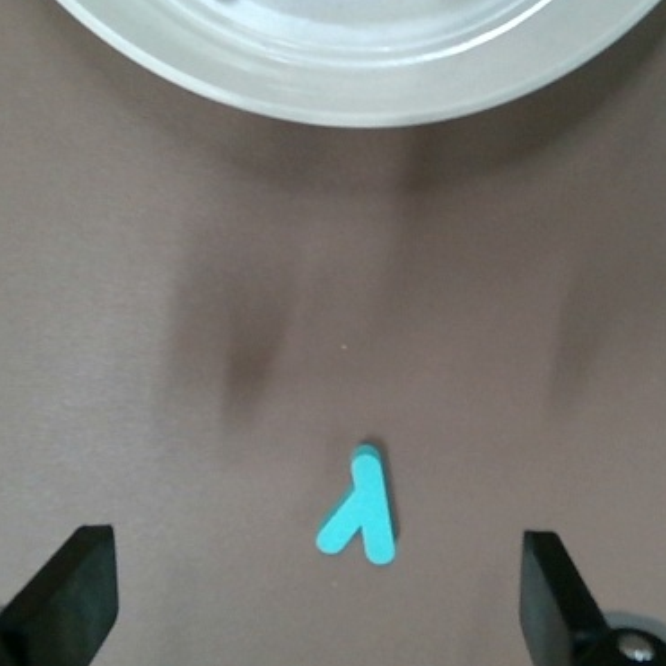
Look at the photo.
the beige plate at pixel (x=385, y=60) depth (from camera) - 179 mm
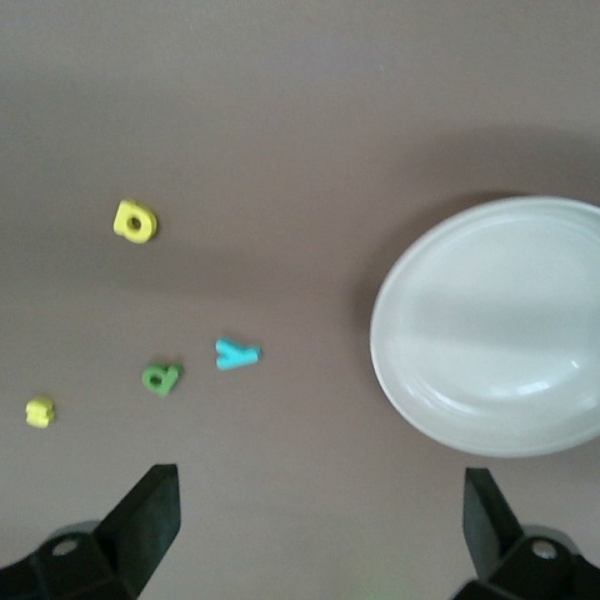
the beige plate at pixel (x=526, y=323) depth (from camera) - 337 mm
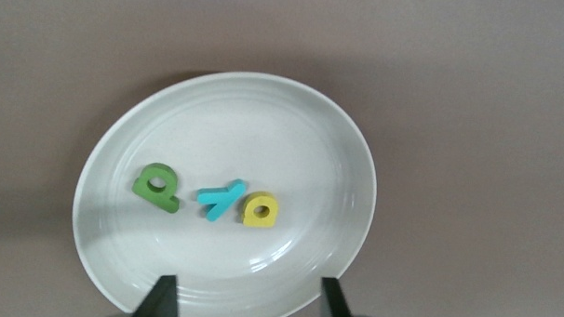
the beige plate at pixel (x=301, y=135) depth (from camera) - 243 mm
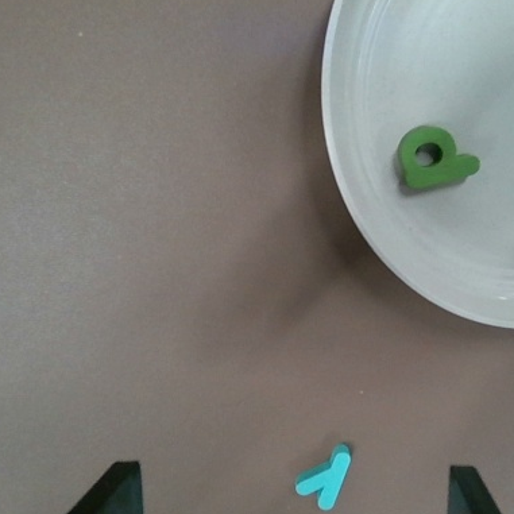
the beige plate at pixel (x=506, y=285) depth (from camera) - 241 mm
